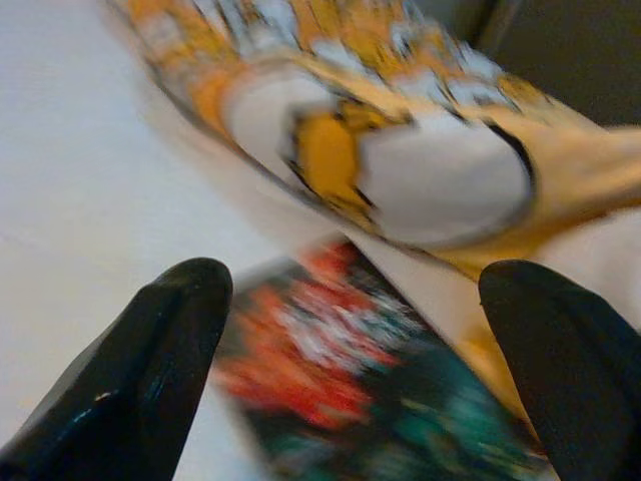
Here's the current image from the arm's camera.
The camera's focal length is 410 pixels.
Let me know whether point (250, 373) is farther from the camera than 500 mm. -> No
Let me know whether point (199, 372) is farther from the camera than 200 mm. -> No
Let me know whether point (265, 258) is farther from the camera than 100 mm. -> Yes
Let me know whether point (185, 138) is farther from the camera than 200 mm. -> Yes
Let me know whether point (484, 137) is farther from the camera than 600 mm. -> No
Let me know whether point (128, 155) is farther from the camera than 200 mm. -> Yes
